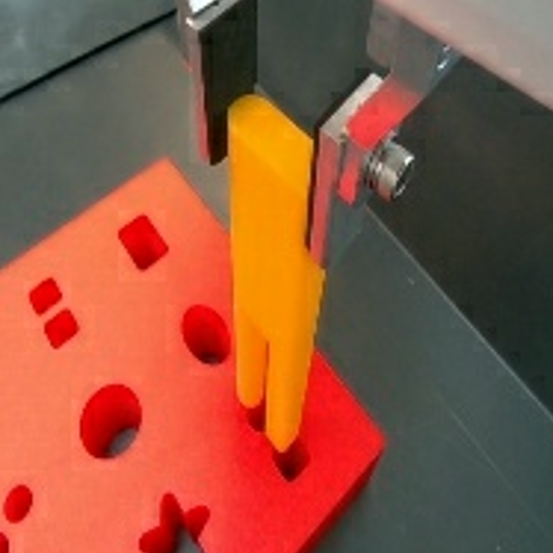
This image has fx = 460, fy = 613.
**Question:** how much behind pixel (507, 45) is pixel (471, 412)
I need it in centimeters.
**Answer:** 26.6 centimetres

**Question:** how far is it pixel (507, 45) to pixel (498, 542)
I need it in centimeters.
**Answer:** 29.2 centimetres

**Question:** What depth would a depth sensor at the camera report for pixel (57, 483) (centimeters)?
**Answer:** 24.7 centimetres

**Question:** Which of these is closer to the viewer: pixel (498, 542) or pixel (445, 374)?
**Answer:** pixel (498, 542)

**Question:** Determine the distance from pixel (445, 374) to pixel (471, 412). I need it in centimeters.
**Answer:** 2.7 centimetres

